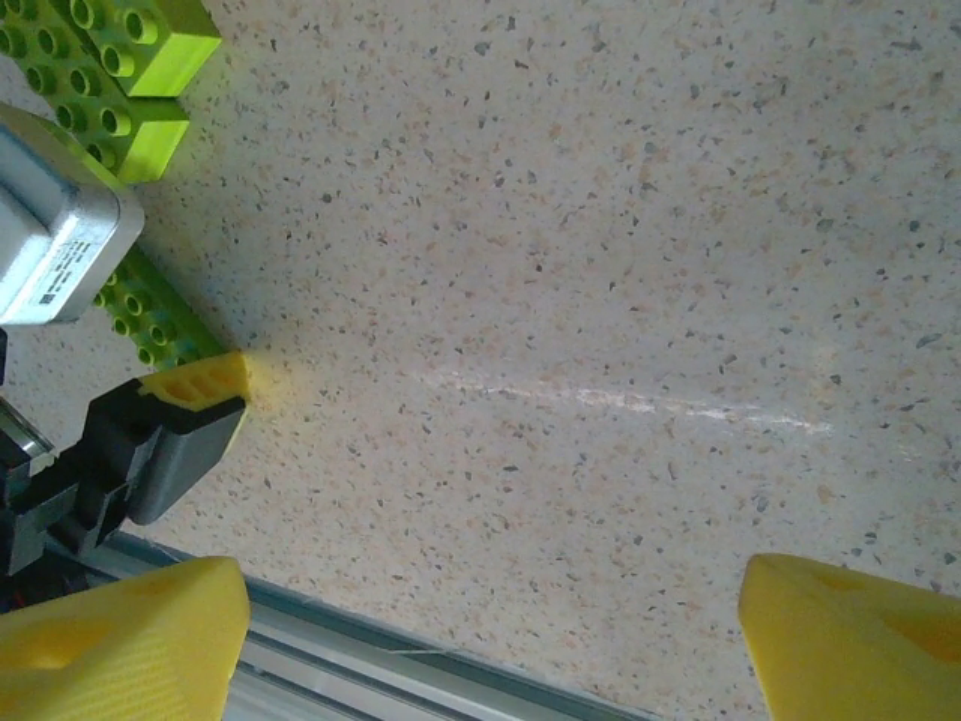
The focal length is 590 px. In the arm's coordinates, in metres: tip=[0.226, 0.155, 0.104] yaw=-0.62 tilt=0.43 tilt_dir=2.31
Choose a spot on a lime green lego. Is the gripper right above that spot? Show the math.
Lime green lego: at (147, 311)
Where the gripper would land: (623, 373)
Offset right in the picture ≈ -0.191 m
Offset up in the picture ≈ 0.002 m
Picture right, in the arm's axes = (cos(yaw), sin(yaw)) = (cos(-0.62), sin(-0.62)) = (0.814, -0.581)
Picture up, in the arm's axes = (-sin(yaw), cos(yaw)) = (0.581, 0.814)
Move = offset right * picture right + offset up * picture up = -0.191 * (0.814, -0.581) + 0.002 * (0.581, 0.814) = (-0.154, 0.113) m
Goal = tip + move = (0.226, 0.155) + (-0.154, 0.113) = (0.072, 0.268) m
Distance to move = sqrt((-0.154)^2 + 0.113^2) = 0.191 m
Lined up (within 0.02 m)? 0.191 >= 0.02, so no
